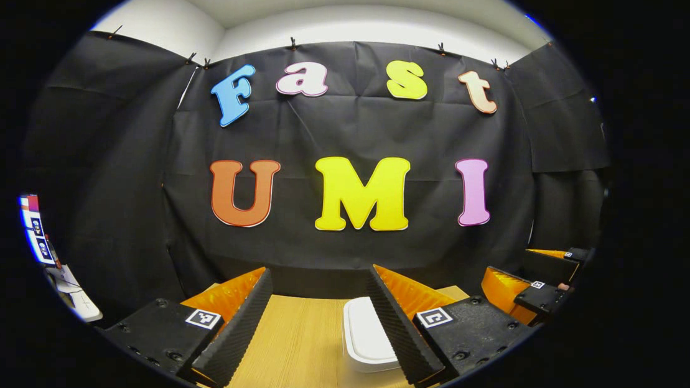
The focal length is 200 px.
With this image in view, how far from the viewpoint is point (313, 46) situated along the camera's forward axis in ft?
2.20

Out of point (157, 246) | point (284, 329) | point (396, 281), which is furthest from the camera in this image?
point (157, 246)

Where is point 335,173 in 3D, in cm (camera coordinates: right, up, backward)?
(-3.2, 7.9, -66.0)

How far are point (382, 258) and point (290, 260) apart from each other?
1.099 feet

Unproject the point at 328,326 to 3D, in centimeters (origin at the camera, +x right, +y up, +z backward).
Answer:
(-3.5, -46.2, -48.2)

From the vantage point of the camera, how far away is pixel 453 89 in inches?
26.83

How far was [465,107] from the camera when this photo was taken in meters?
0.68

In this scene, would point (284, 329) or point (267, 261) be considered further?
point (267, 261)

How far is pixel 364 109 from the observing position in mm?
672

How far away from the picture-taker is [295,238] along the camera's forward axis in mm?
661

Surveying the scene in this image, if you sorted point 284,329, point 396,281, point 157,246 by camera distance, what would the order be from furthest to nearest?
point 157,246 > point 284,329 > point 396,281

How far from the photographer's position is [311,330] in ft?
1.49

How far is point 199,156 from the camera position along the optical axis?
658 millimetres

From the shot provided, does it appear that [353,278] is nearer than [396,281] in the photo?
No

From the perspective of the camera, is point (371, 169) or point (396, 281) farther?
point (371, 169)

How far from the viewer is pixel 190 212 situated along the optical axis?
64.6 centimetres

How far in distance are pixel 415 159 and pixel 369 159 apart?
0.17 meters

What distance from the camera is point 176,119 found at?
633 millimetres

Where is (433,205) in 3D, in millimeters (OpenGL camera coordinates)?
(329, -50, -689)

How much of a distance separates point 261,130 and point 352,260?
645 millimetres

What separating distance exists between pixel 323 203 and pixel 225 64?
94.4 cm

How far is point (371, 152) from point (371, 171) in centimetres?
7.8

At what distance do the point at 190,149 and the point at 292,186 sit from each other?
516 millimetres
